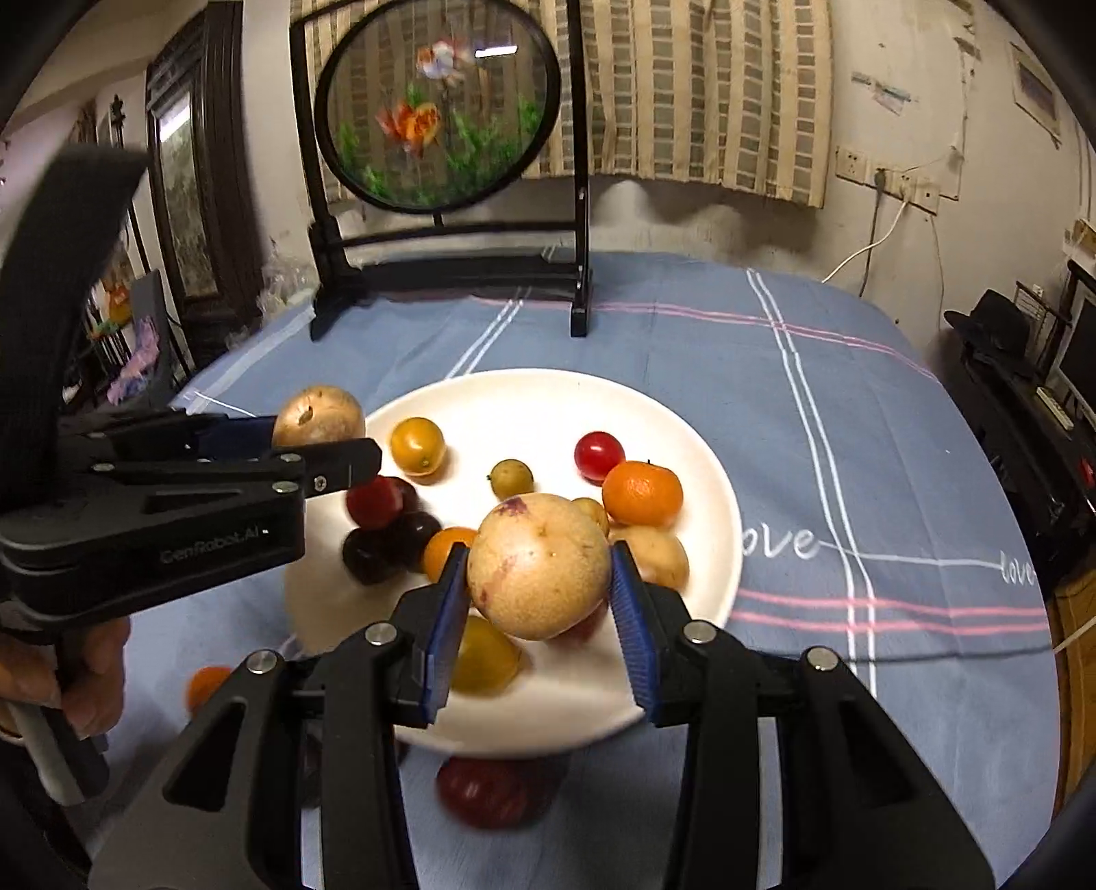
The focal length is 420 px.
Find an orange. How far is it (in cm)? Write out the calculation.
Position in the image: (641, 492)
Edge pixels: (602, 490), (683, 496)
Span in pixels = √((683 - 602)² + (496 - 490)²) = 81 px
Actual span ≈ 4.3 cm
Depth = focal length · actual span / span in pixels = 420 · 4.3 / 81 = 22.3 cm
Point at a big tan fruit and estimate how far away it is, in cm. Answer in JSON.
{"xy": [538, 561], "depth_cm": 10.0}
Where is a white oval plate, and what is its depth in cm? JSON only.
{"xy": [573, 696], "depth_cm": 16.5}
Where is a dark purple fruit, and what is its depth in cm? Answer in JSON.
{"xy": [367, 557], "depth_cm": 20.5}
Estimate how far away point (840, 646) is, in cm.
16.4
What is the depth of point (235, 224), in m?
1.05
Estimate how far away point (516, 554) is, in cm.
10.0
